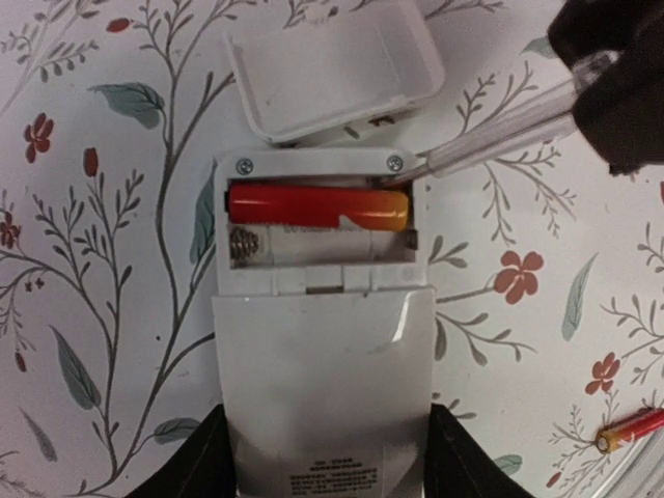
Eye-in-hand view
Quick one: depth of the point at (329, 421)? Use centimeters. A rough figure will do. 8 centimeters
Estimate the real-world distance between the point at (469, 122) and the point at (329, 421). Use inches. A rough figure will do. 4 inches
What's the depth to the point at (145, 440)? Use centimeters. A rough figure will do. 10 centimeters
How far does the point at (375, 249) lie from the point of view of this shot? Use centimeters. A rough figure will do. 9 centimeters
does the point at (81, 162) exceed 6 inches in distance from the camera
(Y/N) N
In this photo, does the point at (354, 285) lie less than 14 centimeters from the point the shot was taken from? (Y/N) Y
